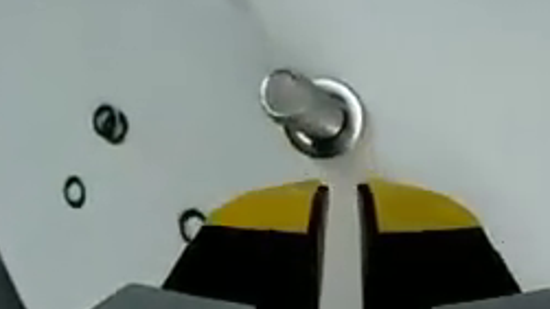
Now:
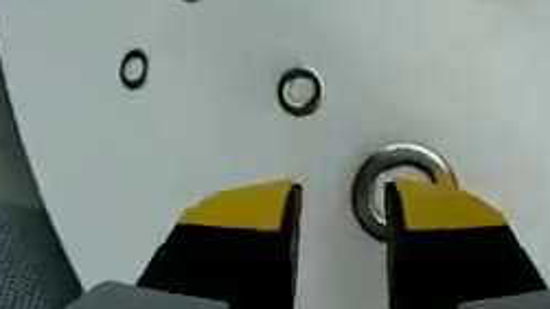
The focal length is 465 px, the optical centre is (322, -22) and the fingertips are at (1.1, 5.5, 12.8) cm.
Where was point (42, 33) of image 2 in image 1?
out of view
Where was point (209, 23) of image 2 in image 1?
[134, 161]
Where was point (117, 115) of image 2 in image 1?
[65, 223]
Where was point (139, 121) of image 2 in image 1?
[83, 231]
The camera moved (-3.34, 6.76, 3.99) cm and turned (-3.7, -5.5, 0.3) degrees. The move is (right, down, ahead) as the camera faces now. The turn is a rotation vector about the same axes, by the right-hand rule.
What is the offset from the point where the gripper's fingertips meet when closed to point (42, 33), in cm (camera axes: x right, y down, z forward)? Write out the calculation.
Match in image 1: out of view, so can't triangulate
Depth ≈ 23.5 cm
Right of the camera ≈ -16.4 cm
Down from the camera ≈ 3.3 cm
From the fingertips = (right, down, depth) - fingertips = (-16.4, 3.3, 23.5) - (1.1, 5.5, 12.8) = (-17.5, -2.2, 10.7) cm
Would closing now pinch that exact spot? no
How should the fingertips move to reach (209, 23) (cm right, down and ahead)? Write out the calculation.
Match in image 1: (134, 161)
Lens distortion: too large to triangulate
Depth ≈ 19.6 cm
Right of the camera = (x - centre x) * depth / focal length = (209 - 322) * 19.6 / 465 = -4.8 cm
Down from the camera = (y - centre y) * depth / focal length = (23 - (-22)) * 19.6 / 465 = 1.9 cm
From the fingertips = (right, down, depth) - fingertips = (-4.8, 1.9, 19.6) - (1.1, 5.5, 12.8) = (-5.9, -3.6, 6.8) cm
Would closing now pinch that exact spot? no
